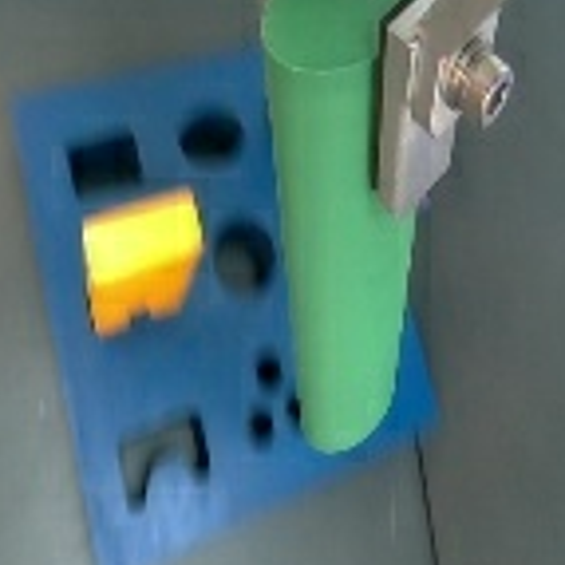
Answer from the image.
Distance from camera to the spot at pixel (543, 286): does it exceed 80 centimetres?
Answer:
No.
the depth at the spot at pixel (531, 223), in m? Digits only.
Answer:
0.429
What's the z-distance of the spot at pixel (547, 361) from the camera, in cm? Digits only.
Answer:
41.9
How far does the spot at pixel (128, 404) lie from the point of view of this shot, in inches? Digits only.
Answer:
14.9
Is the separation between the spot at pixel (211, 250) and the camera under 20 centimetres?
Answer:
No.
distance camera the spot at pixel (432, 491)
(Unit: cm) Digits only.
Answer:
46.1
